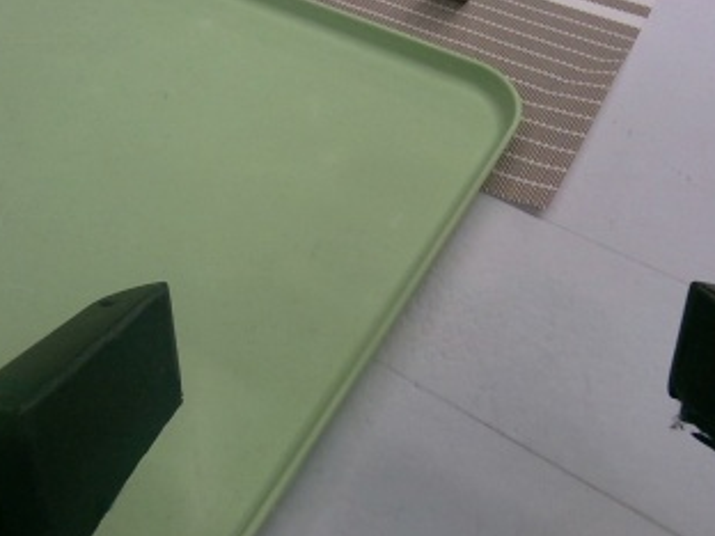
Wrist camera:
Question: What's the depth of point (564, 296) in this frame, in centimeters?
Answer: 19.3 centimetres.

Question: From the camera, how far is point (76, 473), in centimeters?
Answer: 6.5 centimetres.

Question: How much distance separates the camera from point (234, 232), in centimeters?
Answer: 21.5 centimetres.

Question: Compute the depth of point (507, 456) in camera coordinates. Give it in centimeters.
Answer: 16.5 centimetres.

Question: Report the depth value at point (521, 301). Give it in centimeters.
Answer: 19.3 centimetres.

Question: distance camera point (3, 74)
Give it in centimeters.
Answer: 27.6 centimetres.

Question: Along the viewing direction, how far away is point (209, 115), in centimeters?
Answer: 25.1 centimetres.

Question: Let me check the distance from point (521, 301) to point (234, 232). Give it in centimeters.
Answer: 12.2 centimetres.

